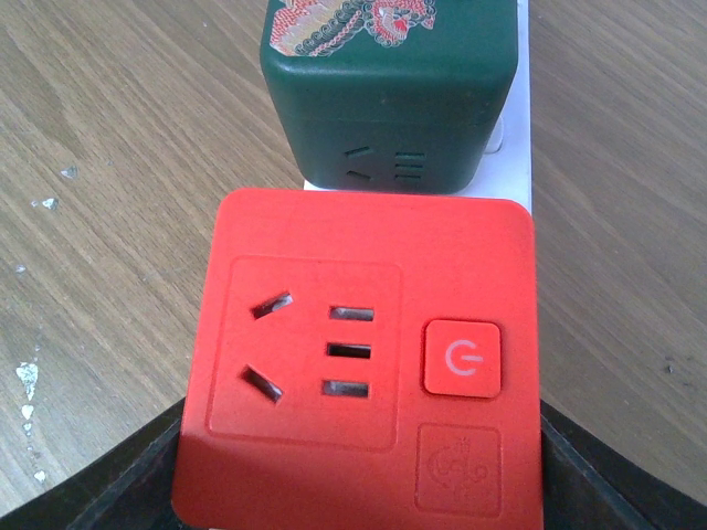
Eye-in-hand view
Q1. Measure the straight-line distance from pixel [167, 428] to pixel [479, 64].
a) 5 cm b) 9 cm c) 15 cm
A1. b

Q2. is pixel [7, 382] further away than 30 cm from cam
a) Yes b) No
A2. b

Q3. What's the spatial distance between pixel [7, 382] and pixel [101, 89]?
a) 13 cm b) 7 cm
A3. a

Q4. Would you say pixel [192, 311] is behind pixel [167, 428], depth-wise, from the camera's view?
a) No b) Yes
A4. b

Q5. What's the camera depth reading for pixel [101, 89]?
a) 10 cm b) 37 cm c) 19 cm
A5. c

